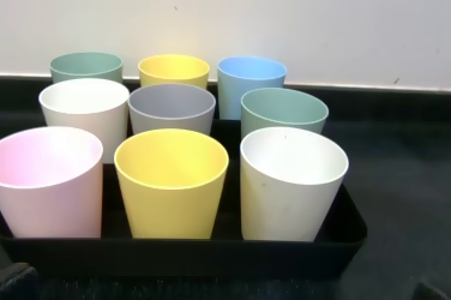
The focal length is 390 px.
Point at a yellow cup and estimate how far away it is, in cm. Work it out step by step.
Position in the image: (170, 161)
Opposite edges: (171, 129), (171, 238)
Size in pixels = 238 - 129 = 109 px
Actual size ≈ 7.9 cm
Depth = focal length * actual size / size in pixels = 390 * 7.9 / 109 = 28.3 cm
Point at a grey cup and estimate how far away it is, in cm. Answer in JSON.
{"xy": [168, 105], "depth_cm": 36.4}
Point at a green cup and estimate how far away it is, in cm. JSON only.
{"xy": [275, 107], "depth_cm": 36.3}
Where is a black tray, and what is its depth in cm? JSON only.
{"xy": [114, 255], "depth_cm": 26.4}
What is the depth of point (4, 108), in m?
0.474
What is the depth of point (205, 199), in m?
0.250
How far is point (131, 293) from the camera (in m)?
0.271
